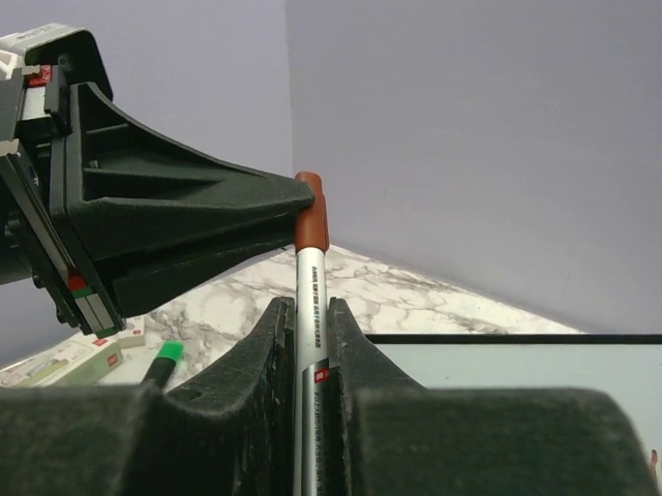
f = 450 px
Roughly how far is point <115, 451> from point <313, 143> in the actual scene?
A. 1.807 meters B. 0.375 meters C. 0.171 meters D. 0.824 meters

D.

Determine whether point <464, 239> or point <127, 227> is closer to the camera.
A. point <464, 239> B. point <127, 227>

B.

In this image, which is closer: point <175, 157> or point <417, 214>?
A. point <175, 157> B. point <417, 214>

A.

